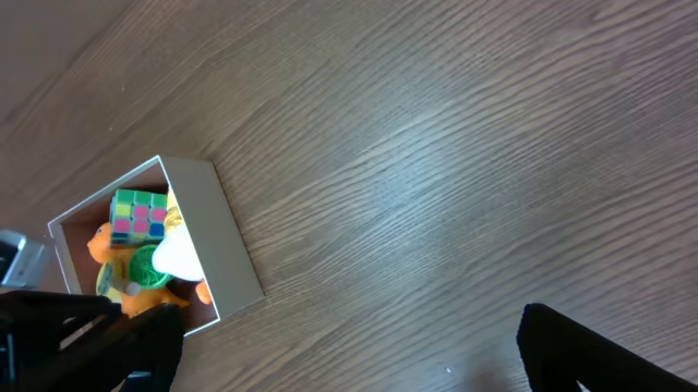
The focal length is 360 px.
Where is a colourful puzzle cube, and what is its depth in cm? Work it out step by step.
Location: (139, 207)
Edges: (138, 191), (138, 245)
Apparent size = 245 - 191 = 54 px
Actual size ~ 6.6 cm
Depth = focal length * actual size / apparent size = 360 * 6.6 / 54 = 44.0 cm
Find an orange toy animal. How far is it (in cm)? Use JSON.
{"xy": [146, 297], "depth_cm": 43.4}
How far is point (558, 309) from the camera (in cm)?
35.0
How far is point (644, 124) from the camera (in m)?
0.33
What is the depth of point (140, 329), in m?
0.08
